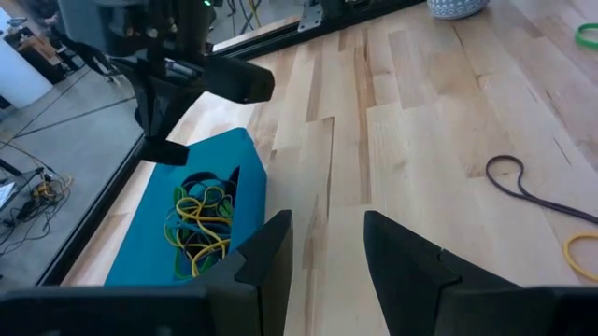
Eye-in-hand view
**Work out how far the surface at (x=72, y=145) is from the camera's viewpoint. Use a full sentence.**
The camera sees the surface at (x=72, y=145) at a depth of 319.7 centimetres.

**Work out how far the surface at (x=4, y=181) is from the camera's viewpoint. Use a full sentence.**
The camera sees the surface at (x=4, y=181) at a depth of 285.5 centimetres.

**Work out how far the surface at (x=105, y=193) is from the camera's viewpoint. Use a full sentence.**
The camera sees the surface at (x=105, y=193) at a depth of 46.9 centimetres.

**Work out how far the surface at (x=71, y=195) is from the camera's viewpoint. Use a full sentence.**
The camera sees the surface at (x=71, y=195) at a depth of 247.7 centimetres.

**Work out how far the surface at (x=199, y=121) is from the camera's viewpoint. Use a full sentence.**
The camera sees the surface at (x=199, y=121) at a depth of 55.7 centimetres.

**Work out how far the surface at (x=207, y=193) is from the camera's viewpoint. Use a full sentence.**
The camera sees the surface at (x=207, y=193) at a depth of 36.2 centimetres.

